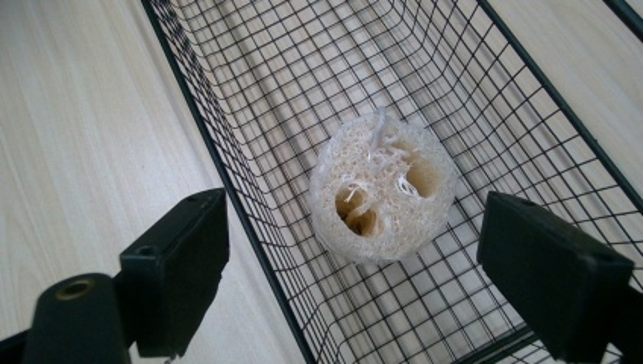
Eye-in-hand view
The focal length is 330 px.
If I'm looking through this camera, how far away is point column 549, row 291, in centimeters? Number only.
7.0

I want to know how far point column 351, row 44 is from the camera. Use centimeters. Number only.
24.3

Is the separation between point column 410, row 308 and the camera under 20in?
Yes.

